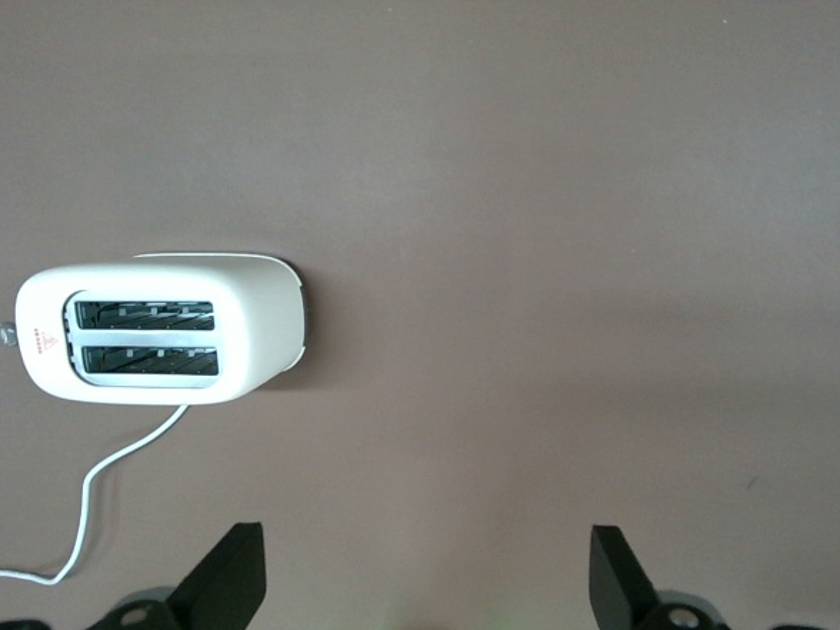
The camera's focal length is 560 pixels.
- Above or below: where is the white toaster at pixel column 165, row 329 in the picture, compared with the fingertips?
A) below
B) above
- B) above
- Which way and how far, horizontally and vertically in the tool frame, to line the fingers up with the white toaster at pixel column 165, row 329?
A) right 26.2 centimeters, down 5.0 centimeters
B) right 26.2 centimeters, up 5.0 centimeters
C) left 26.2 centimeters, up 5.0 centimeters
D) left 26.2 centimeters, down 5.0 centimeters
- C) left 26.2 centimeters, up 5.0 centimeters
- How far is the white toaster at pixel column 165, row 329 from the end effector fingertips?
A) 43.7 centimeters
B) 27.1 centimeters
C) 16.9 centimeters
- A) 43.7 centimeters
